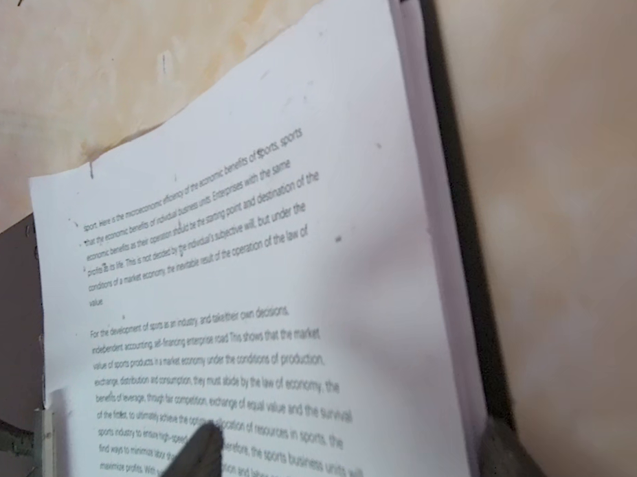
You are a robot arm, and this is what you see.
Measured from the camera, the spot at pixel (220, 55) is 6.5 inches away.
Between the spot at pixel (393, 279) and the spot at pixel (262, 281), the one that comes first in depth is the spot at pixel (393, 279).
In this image, the depth of the spot at pixel (220, 330) is roughly 6.4 inches.
As for the spot at pixel (170, 248) and the spot at pixel (563, 122), the farther away is the spot at pixel (170, 248).
The straight-line distance between the spot at pixel (393, 279) and the spot at pixel (220, 55) is 4.1 inches.
distance from the spot at pixel (34, 470) to the spot at pixel (170, 248) is roughly 6.7 inches
The distance between the lens and the spot at pixel (34, 470) is 10.7 inches.
